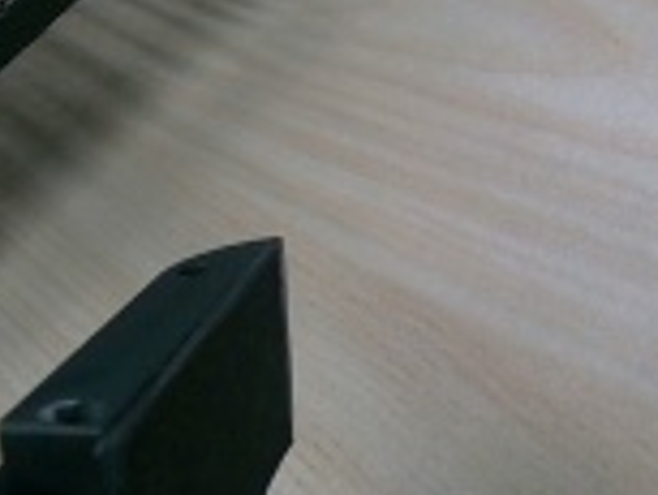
Distance of the surface at (462,256) from the lens? -> ~0.14 m
The surface at (479,187) — depth? -> ~0.15 m
what depth is the surface at (397,454) at -> ~0.13 m
What's the camera's distance to the surface at (195,114)? -> ~0.19 m
At what distance from the camera does the surface at (144,139) appear? -> ~0.20 m
